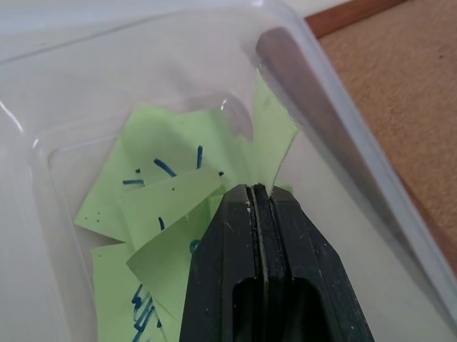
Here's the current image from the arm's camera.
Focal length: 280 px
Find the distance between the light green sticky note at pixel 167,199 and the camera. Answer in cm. ~12.7 cm
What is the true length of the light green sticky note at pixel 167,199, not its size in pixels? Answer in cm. ~4.4 cm
